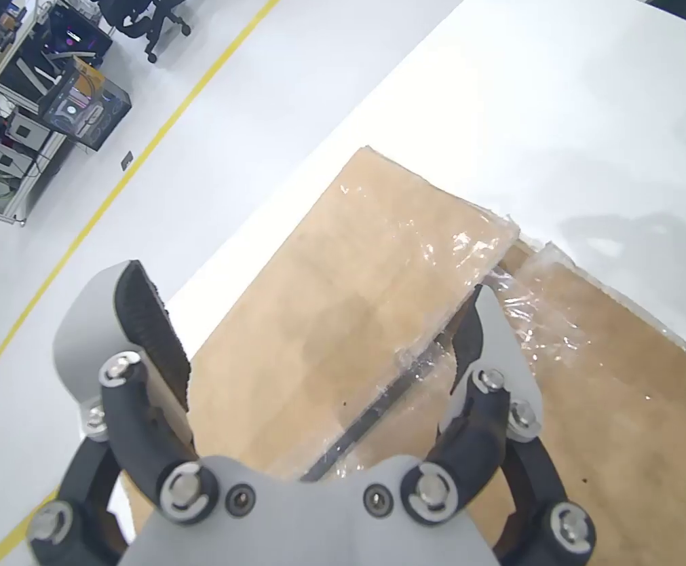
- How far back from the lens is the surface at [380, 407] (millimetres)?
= 160
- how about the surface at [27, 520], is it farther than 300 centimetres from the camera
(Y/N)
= N
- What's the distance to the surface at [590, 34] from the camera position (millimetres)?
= 322
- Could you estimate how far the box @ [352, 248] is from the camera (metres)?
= 0.20
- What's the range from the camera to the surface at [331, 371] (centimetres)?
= 18
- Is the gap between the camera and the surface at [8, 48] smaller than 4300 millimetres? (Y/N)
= Y
